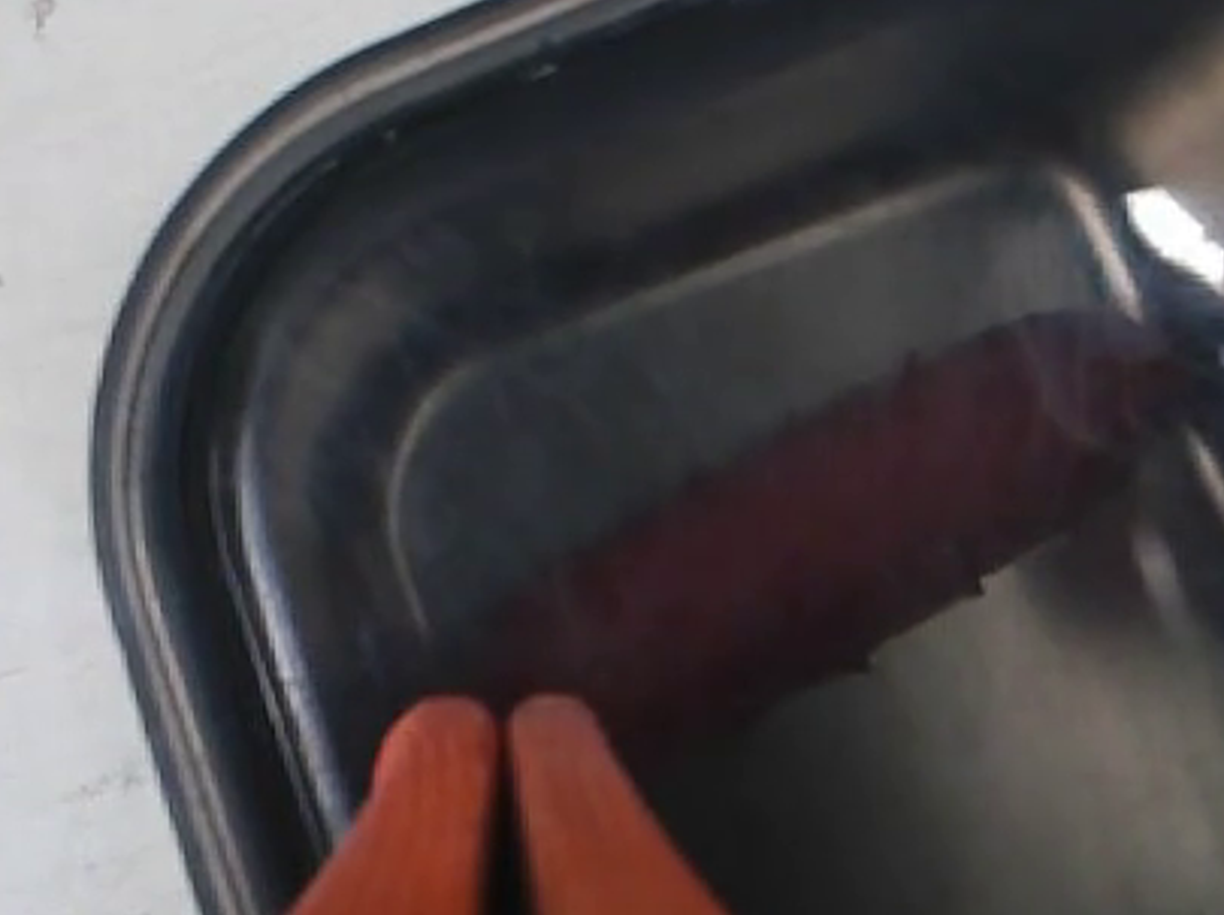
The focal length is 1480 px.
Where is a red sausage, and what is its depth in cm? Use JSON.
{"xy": [823, 526], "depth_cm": 16.3}
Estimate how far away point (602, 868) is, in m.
0.089
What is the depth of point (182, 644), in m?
0.159
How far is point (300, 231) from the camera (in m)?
0.171
